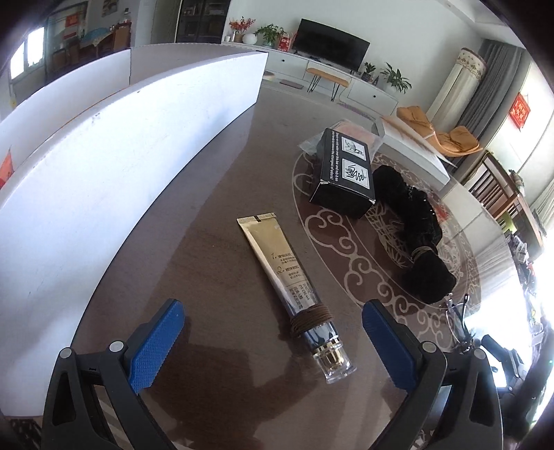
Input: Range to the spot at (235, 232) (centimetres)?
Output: 16.9 centimetres.
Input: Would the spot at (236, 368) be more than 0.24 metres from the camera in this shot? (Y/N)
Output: N.
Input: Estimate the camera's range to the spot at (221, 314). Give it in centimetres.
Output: 13.1 centimetres.
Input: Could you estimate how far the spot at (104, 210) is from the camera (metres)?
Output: 0.104 metres.
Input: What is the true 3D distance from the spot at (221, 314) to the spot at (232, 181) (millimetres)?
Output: 125 millimetres.
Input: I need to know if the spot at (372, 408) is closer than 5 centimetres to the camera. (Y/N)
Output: N.
